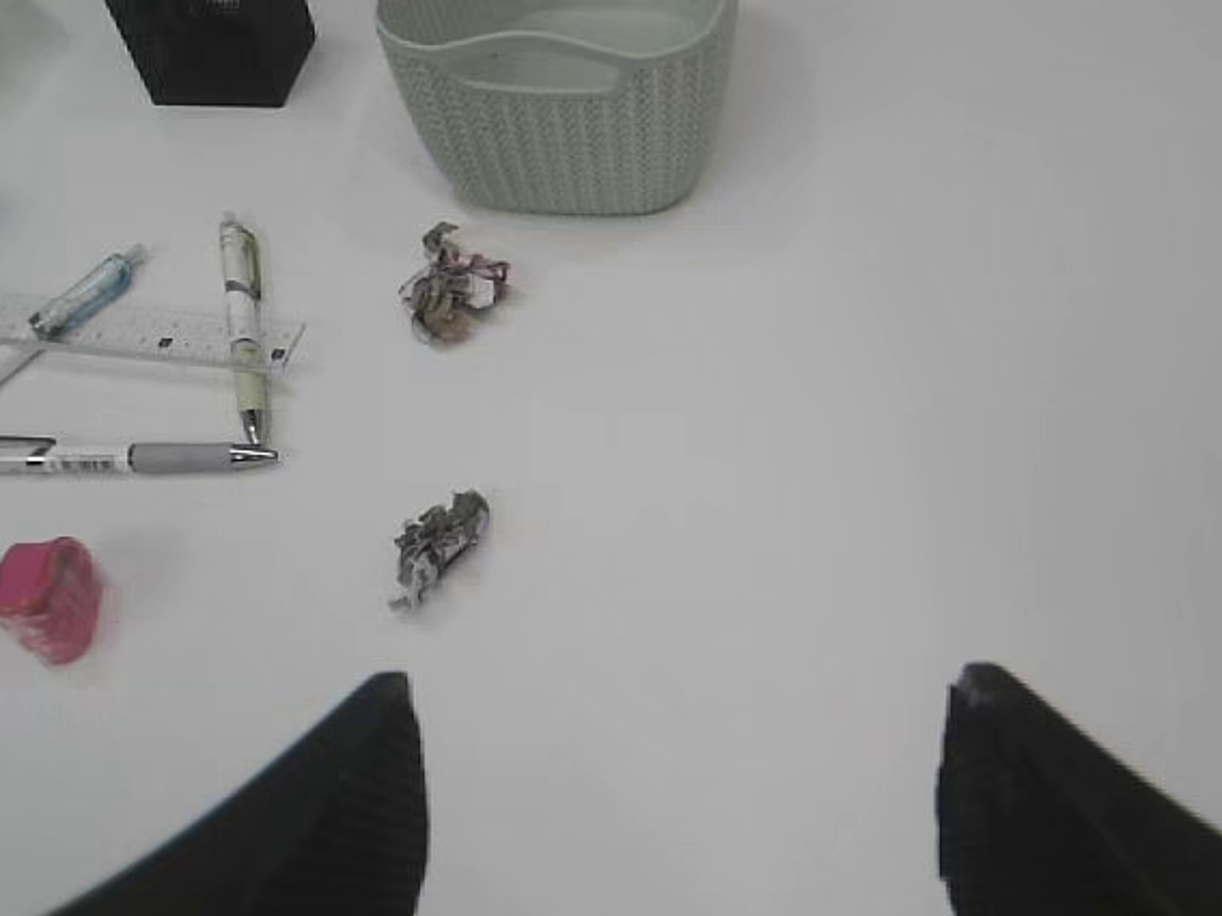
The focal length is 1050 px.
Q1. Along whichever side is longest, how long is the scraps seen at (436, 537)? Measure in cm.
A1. 4.6 centimetres.

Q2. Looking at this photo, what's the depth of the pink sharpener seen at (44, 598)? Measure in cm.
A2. The camera is 36.0 centimetres from the pink sharpener seen at (44, 598).

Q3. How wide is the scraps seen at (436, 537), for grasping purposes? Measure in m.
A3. I'd estimate 0.024 metres.

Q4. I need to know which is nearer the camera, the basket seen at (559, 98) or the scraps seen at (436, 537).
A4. The scraps, it seems.

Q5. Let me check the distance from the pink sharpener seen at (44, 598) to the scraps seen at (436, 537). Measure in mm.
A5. Estimated: 130 millimetres.

